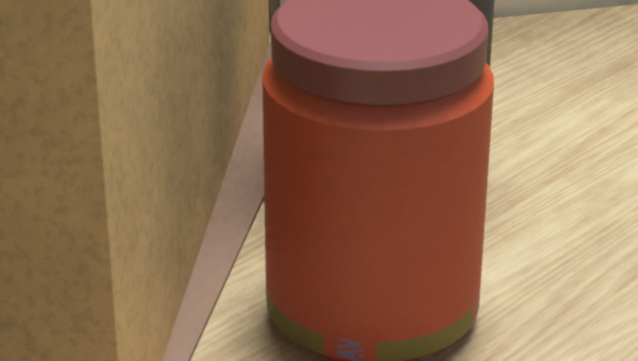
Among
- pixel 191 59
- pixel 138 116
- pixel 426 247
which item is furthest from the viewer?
pixel 191 59

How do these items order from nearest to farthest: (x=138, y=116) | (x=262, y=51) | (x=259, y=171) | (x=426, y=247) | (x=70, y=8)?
(x=70, y=8) < (x=138, y=116) < (x=426, y=247) < (x=259, y=171) < (x=262, y=51)

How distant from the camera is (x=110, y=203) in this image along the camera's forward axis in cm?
41.7

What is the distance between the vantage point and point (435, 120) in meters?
0.46

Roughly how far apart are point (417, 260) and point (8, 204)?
13.2 cm

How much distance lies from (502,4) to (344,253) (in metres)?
0.30

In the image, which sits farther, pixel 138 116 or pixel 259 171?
pixel 259 171

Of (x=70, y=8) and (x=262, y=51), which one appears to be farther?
(x=262, y=51)

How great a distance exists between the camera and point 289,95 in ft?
1.53

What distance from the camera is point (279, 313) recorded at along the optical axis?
1.669 feet

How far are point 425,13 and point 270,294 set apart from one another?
0.354 feet

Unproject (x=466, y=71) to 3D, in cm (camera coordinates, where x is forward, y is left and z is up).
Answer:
(46.1, -4.4, 3.2)

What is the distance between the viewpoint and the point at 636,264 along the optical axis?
55.8cm

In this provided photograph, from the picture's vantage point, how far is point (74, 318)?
1.418ft

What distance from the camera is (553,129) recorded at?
648 millimetres

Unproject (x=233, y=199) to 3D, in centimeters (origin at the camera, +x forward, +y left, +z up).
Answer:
(59.3, 3.3, -0.7)

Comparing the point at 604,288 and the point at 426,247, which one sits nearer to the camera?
the point at 426,247

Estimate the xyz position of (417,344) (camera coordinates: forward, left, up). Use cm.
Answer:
(49.6, -3.2, -5.3)

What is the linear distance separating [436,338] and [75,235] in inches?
5.37

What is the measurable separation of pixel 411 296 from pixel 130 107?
0.368 ft

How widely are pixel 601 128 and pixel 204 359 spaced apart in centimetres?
22.5

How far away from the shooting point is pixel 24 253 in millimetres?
423

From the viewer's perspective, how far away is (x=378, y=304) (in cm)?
48.5
